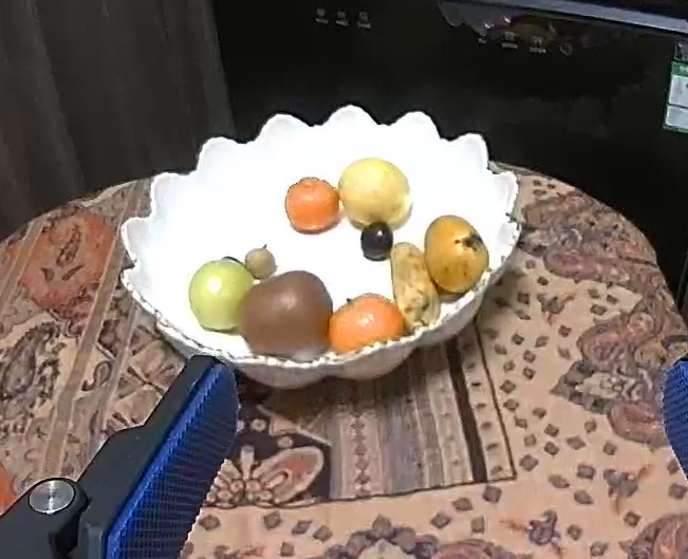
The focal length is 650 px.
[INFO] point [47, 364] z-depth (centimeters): 46
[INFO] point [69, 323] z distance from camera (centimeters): 50
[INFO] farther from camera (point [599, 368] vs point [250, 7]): point [250, 7]
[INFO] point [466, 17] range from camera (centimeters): 58
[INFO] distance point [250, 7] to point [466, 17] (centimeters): 28
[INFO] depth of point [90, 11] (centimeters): 66
